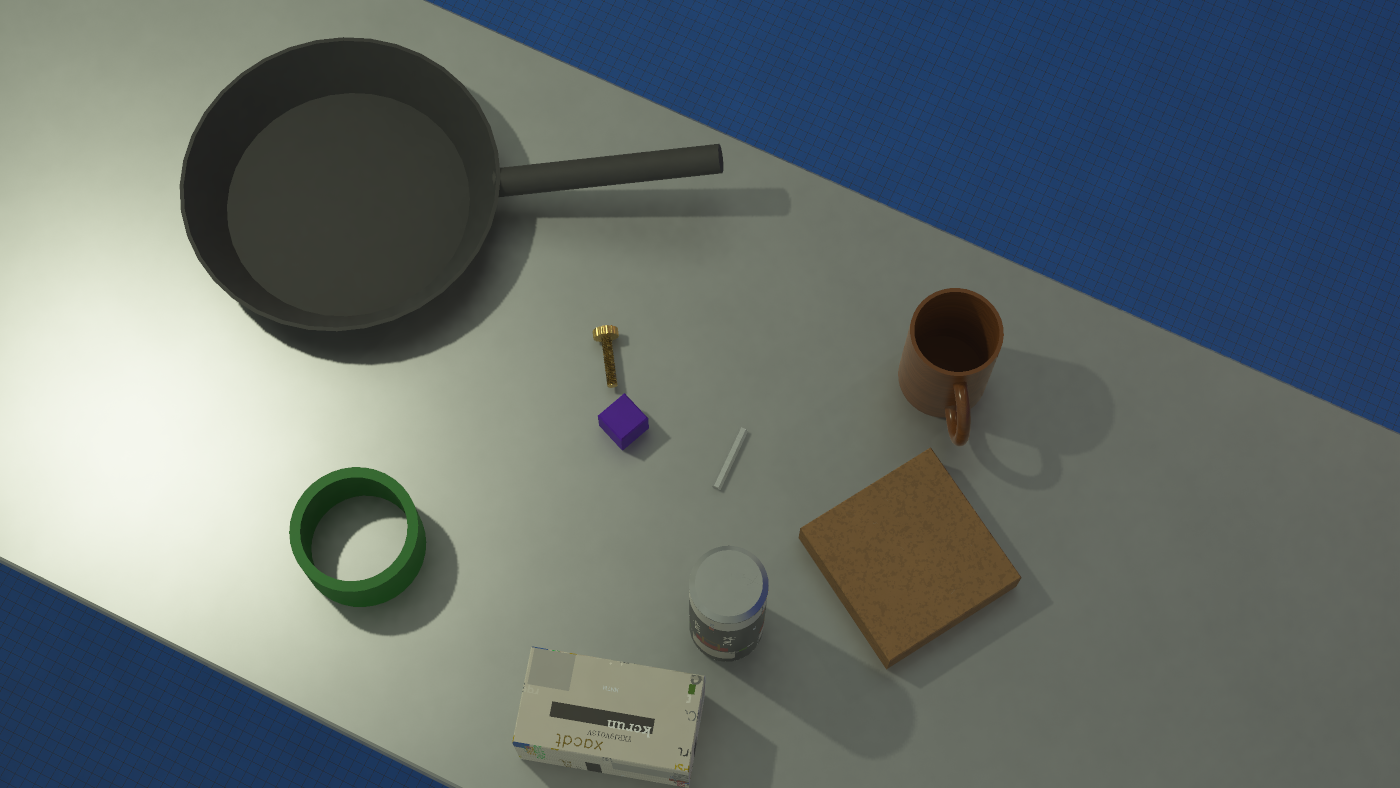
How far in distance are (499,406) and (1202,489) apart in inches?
20.59

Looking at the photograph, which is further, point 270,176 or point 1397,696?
point 270,176

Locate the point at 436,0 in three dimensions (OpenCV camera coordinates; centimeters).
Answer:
(-32.3, -48.3, 266.7)

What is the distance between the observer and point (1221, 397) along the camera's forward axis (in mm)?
1623

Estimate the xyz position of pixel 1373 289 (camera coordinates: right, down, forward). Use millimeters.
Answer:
(789, -122, 2549)

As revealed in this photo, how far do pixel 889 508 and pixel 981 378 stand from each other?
114 mm

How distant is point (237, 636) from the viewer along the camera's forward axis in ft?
5.133

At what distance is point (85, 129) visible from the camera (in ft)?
5.548

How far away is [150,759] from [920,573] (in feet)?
3.774

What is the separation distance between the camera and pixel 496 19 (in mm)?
2659

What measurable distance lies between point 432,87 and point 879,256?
1.204 feet

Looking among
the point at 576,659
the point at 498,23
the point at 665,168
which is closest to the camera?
the point at 576,659

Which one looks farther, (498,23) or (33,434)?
(498,23)

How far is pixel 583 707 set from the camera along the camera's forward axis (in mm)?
1477

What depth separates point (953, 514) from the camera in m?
1.563

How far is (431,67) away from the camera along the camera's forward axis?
1661mm

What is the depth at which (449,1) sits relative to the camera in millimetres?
2667
